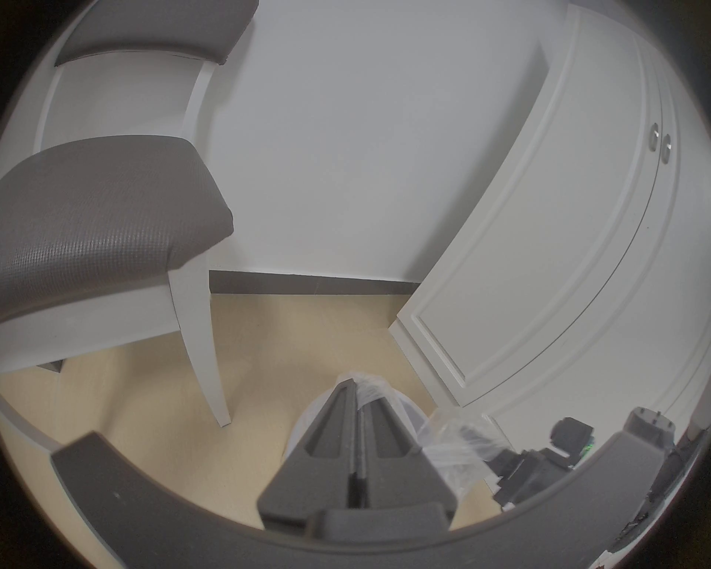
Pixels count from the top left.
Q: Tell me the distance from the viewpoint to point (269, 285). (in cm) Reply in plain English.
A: In camera coordinates, point (269, 285) has a depth of 62.2 cm.
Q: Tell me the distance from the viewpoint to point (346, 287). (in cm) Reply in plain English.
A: In camera coordinates, point (346, 287) has a depth of 81.5 cm.
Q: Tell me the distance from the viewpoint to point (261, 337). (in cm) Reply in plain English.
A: In camera coordinates, point (261, 337) has a depth of 50.7 cm.
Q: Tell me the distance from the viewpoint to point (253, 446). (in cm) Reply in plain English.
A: In camera coordinates, point (253, 446) has a depth of 29.0 cm.
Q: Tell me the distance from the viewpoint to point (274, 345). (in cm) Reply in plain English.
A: In camera coordinates, point (274, 345) has a depth of 50.9 cm.
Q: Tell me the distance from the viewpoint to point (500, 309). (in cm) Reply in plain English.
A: In camera coordinates, point (500, 309) has a depth of 43.1 cm.
